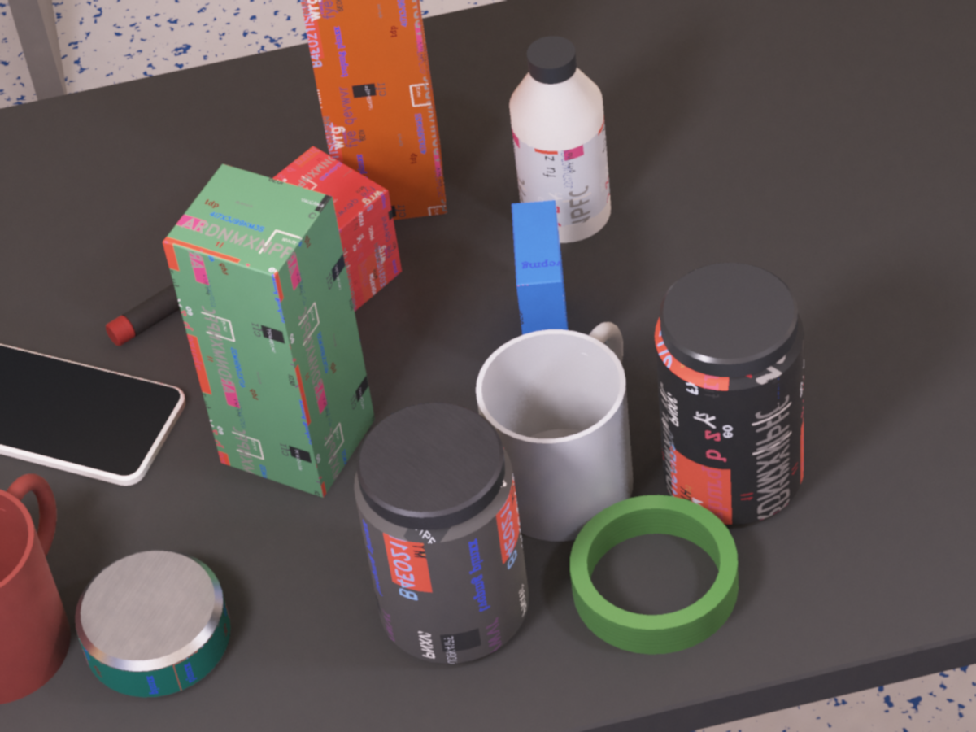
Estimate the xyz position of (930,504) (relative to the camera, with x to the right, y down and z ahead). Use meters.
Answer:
(0.258, 0.081, 1.510)

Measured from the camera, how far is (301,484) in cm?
155.4

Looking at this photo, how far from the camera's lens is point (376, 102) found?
5.330ft

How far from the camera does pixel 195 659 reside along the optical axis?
57.25 inches

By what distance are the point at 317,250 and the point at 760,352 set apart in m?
0.254

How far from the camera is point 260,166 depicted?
175.0 cm

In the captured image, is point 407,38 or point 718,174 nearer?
point 407,38

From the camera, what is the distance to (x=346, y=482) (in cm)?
156.1

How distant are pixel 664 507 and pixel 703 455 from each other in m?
0.048

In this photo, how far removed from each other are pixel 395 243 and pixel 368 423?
133 millimetres

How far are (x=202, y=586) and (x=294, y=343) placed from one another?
0.491 ft

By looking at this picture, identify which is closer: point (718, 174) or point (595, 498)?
point (595, 498)

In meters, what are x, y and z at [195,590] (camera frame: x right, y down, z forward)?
(-0.167, 0.128, 1.473)

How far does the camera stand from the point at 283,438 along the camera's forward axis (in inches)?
60.07

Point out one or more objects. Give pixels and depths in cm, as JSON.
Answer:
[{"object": "box", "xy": [538, 267], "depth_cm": 154.3}, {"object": "jar", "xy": [442, 532], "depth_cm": 137.5}]

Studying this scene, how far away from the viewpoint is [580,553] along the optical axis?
58.25 inches

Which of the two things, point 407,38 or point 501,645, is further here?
point 407,38

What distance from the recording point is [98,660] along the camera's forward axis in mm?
1452
